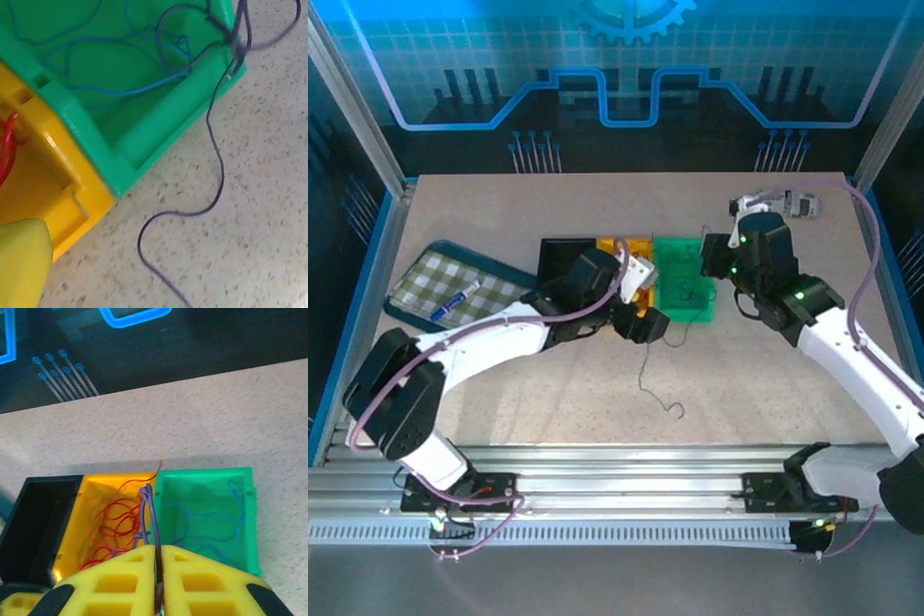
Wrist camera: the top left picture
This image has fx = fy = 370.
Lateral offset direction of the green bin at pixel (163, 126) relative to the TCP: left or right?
Left
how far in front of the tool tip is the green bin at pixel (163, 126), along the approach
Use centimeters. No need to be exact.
11 centimeters
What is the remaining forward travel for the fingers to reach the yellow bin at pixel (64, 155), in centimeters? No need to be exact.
7 centimeters
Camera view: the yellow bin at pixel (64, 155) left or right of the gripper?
Left
